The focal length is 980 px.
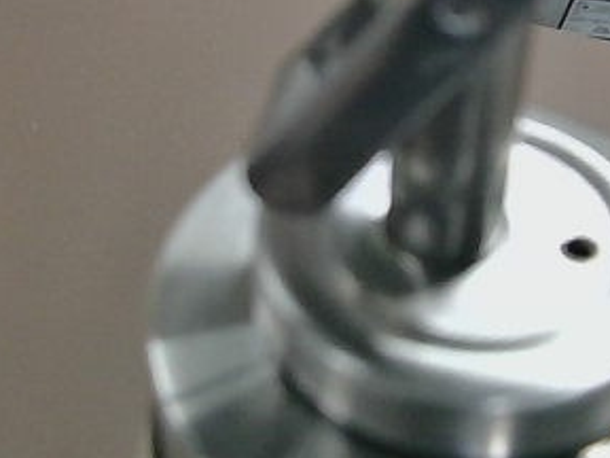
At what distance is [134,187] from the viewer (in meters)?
0.429

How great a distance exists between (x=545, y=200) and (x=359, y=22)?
0.037m

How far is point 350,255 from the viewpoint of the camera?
12.5 centimetres

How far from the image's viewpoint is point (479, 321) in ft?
0.384

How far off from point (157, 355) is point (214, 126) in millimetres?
336

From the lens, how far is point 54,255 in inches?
15.86

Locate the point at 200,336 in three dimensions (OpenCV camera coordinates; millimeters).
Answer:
(-14, 14, 128)

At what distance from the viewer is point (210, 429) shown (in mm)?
120

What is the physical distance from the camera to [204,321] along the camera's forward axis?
0.129 metres

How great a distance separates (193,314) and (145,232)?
29.1 cm

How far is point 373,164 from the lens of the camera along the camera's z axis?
12.8 cm

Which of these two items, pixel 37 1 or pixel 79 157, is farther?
pixel 37 1

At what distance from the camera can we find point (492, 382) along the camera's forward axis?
112 mm

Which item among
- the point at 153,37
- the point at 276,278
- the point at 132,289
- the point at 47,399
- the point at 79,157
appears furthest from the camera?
the point at 153,37

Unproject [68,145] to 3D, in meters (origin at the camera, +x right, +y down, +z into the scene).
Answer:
(-0.105, -0.037, 0.437)

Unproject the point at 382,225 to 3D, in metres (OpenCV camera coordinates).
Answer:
(0.010, 0.000, 0.126)

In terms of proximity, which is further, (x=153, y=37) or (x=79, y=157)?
(x=153, y=37)

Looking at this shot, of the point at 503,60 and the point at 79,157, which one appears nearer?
the point at 503,60

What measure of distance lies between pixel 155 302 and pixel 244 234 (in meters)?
0.015

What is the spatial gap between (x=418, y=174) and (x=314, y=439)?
0.111ft

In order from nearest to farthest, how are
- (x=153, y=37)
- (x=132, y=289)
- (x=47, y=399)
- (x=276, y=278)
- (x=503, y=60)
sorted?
(x=503, y=60)
(x=276, y=278)
(x=47, y=399)
(x=132, y=289)
(x=153, y=37)

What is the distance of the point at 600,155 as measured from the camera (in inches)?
5.34

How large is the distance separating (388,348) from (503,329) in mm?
14
